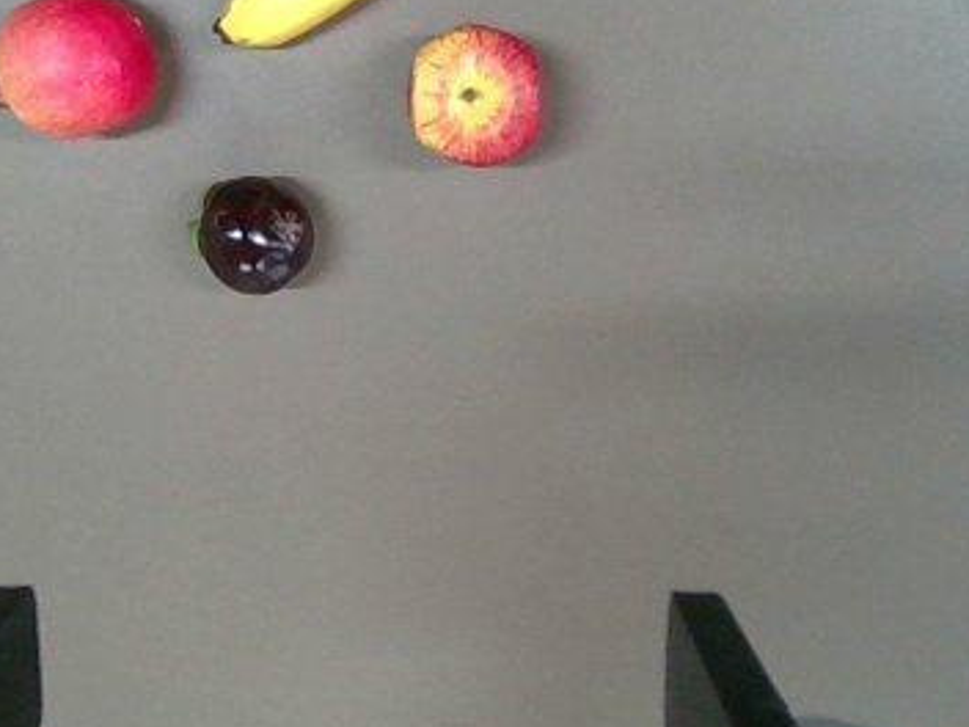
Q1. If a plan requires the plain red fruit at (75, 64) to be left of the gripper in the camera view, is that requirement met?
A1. yes

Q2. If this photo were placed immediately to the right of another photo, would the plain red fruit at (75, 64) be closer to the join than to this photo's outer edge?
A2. yes

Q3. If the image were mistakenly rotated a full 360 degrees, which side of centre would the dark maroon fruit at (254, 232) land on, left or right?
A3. left

